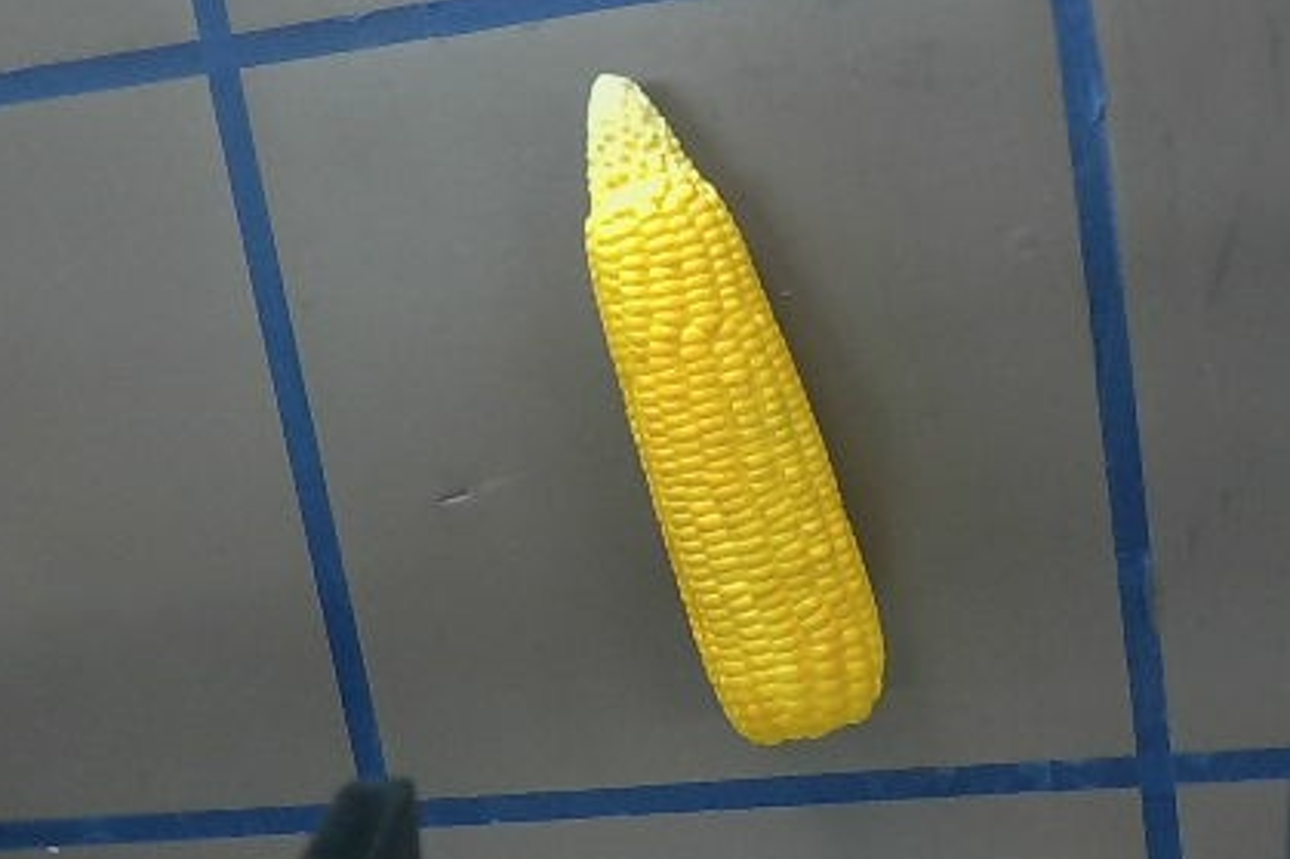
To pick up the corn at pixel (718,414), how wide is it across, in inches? Around 1.8 inches
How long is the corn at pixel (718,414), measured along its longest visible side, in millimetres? Around 179 millimetres
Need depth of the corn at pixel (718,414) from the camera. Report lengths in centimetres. Around 36.2 centimetres
